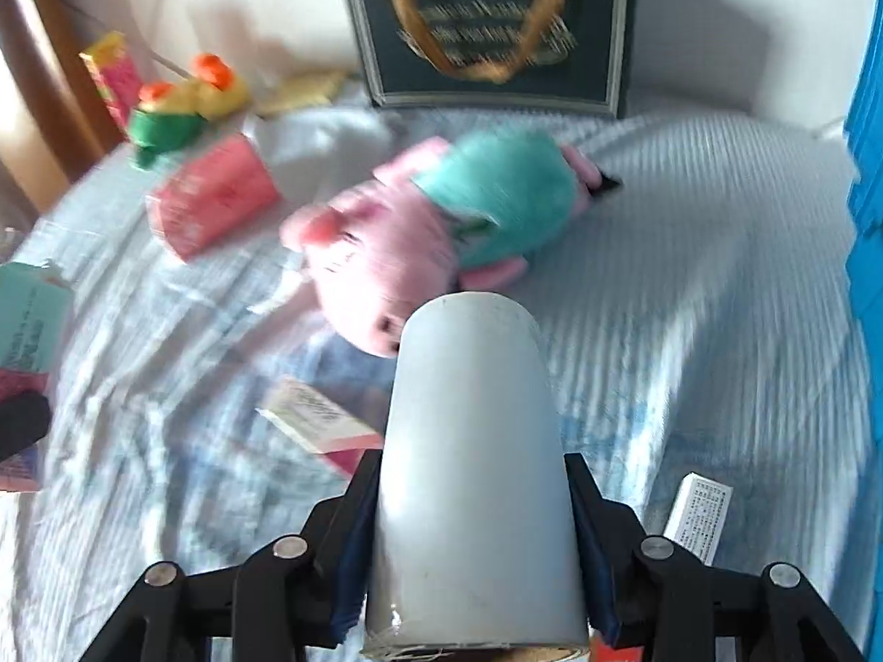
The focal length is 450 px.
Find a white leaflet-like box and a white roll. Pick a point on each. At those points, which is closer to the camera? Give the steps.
White leaflet-like box: pixel (699, 516), depth ≈ 18.5 cm
White roll: pixel (470, 476), depth ≈ 8.8 cm
Depths: 8.8 < 18.5
Answer: white roll
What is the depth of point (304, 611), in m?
0.064
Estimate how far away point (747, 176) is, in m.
0.342
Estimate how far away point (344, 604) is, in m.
0.069
